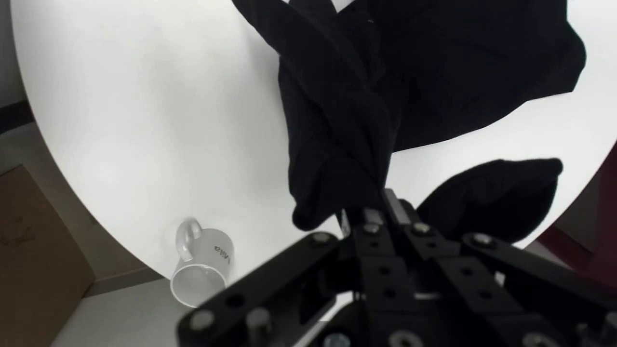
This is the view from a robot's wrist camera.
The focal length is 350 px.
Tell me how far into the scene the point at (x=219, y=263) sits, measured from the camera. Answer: 20.7 inches.
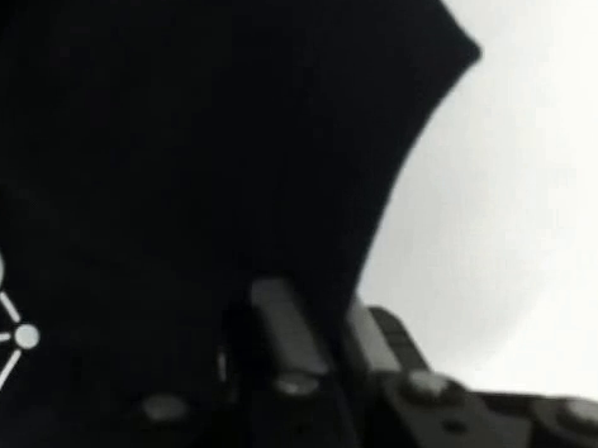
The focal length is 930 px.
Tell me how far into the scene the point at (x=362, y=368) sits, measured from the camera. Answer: 5.6 inches.
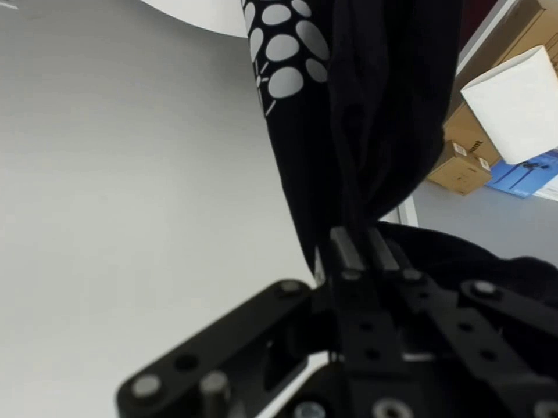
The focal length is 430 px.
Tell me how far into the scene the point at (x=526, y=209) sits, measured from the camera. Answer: 43.7 inches.
